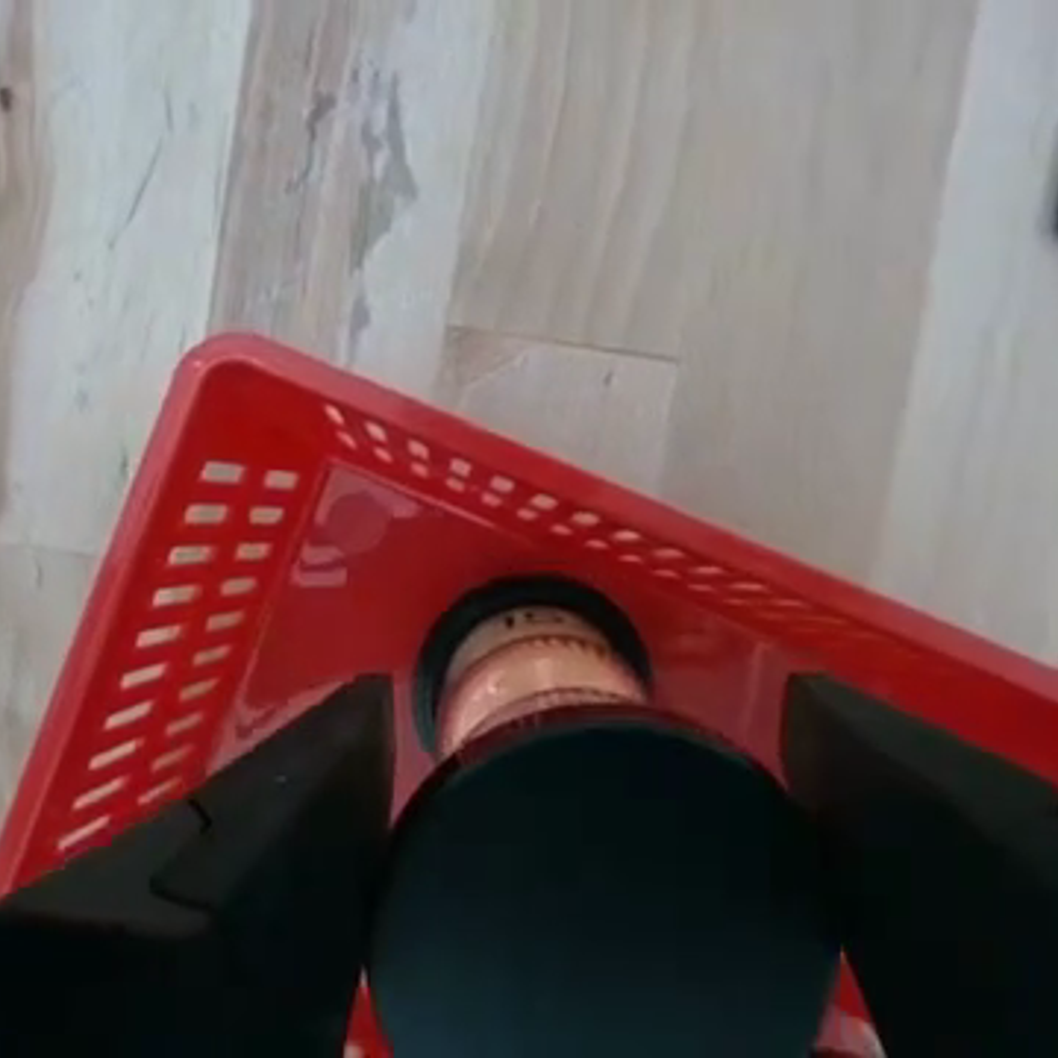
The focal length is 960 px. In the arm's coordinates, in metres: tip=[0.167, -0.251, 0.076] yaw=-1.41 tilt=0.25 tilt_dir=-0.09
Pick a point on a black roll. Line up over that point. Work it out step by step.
Black roll: at (609, 880)
Going straight down, the gripper lands at: (583, 704)
Gap right in the image ≈ -0.002 m
Gap up in the image ≈ -0.006 m
Image right, in the arm's axes = (cos(yaw), sin(yaw)) = (cos(-1.41), sin(-1.41)) = (0.160, -0.987)
Image up, in the arm's axes = (-sin(yaw), cos(yaw)) = (0.987, 0.160)
Move = gap right · image right + gap up · image up = -0.002 · (0.160, -0.987) + (-0.006) · (0.987, 0.160) = (-0.006, 0.001) m
New position = tip + move = (0.167, -0.251) + (-0.006, 0.001) = (0.161, -0.250) m
Length of the move = √((-0.006)² + 0.001²) = 0.006 m
Already lined up (within 0.02 m)? 0.006 < 0.02, so yes
